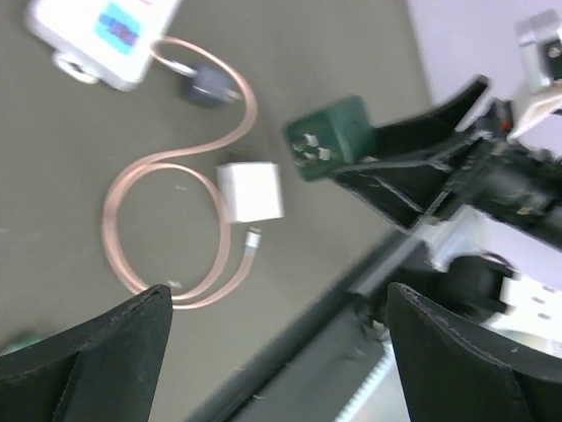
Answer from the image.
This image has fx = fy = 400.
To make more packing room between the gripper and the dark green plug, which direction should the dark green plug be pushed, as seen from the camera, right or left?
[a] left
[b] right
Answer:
[b]
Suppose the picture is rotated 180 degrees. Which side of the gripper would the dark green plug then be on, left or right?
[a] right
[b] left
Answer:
[b]
